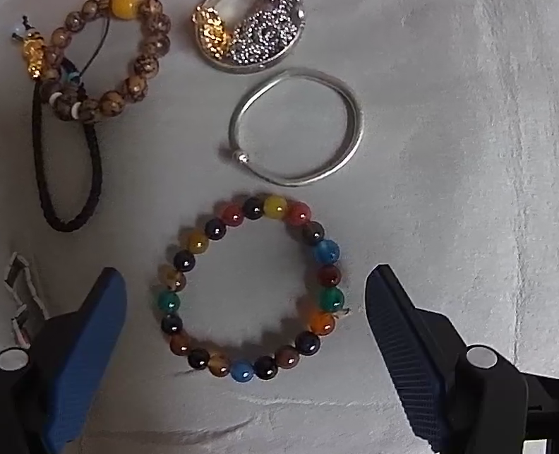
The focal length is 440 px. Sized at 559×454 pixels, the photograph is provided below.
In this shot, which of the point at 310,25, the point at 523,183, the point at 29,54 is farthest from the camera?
the point at 29,54

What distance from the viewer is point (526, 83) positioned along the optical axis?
0.431 ft

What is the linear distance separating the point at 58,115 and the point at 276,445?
0.164m

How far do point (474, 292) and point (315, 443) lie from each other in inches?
2.75

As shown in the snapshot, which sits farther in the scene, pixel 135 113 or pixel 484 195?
pixel 135 113

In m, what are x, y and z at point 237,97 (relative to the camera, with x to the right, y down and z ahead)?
(-0.016, -0.050, 0.162)

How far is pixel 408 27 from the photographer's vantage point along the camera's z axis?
0.483 feet

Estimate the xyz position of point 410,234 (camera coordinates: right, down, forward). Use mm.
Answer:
(42, 3, 136)

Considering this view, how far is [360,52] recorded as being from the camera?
151mm

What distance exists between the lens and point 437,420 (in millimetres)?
68

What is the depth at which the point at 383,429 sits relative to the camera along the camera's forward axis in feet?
0.414

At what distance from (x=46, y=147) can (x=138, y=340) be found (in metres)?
0.104

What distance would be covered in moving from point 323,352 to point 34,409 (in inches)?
3.61

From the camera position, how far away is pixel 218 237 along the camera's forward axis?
0.151 m

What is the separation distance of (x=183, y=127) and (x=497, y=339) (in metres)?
0.138

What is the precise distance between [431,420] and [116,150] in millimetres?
156

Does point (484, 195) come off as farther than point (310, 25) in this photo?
No

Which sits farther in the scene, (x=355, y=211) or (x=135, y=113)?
(x=135, y=113)

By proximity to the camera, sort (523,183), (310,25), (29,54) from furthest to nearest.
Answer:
(29,54)
(310,25)
(523,183)

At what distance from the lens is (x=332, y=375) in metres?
0.134

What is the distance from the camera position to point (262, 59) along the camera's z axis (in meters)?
0.158

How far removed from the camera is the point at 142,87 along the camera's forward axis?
0.549ft

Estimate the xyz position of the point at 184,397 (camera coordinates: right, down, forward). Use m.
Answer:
(-0.033, 0.062, 0.145)
